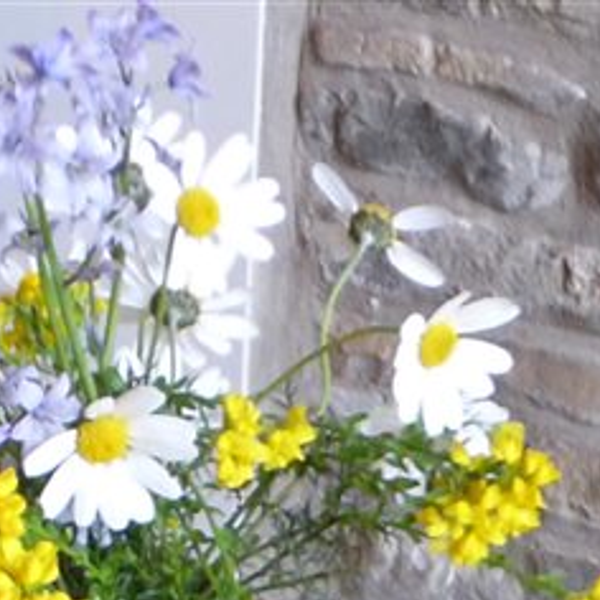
Along the camera's viewing axis, the stone block at [448, 148] is 2.5m out.
